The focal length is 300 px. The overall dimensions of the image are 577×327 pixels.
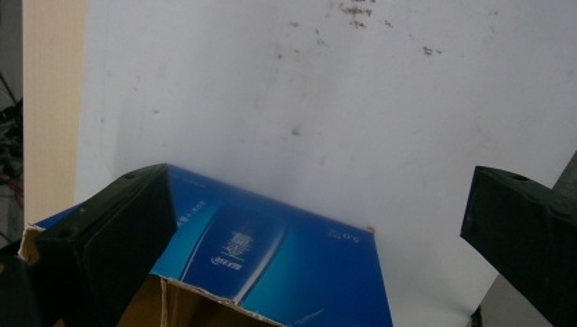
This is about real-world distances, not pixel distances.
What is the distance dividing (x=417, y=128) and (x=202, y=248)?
0.735 ft

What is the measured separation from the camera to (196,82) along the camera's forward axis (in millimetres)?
306

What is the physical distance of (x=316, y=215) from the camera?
321 mm

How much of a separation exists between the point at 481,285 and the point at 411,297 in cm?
7.5

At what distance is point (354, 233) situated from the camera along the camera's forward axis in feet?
1.012

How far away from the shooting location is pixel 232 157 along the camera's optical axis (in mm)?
324

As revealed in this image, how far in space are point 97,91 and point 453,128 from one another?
1.237ft

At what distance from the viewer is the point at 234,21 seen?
284 mm

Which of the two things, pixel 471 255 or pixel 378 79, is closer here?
pixel 378 79

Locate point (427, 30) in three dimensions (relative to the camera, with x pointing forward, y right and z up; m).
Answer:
(0.262, 0.126, 0.119)

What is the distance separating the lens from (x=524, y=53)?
10.09 inches

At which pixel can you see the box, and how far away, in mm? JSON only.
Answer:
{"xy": [272, 260], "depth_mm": 230}

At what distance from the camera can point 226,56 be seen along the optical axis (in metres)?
0.294

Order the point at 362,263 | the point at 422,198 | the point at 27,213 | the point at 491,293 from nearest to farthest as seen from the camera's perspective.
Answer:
the point at 362,263
the point at 422,198
the point at 491,293
the point at 27,213

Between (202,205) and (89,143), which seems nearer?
(202,205)

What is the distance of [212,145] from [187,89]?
0.211ft

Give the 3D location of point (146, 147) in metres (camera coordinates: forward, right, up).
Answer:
(0.336, -0.162, 0.017)

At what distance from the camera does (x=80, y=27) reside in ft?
1.020
